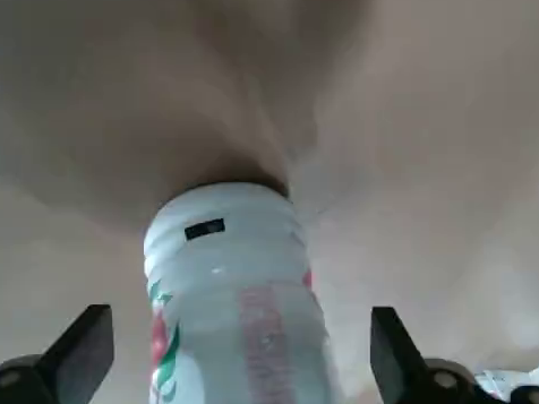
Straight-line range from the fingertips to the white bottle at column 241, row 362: 0.030 metres.
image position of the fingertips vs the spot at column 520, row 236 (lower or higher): Lower.
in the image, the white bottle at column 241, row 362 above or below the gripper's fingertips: Below.
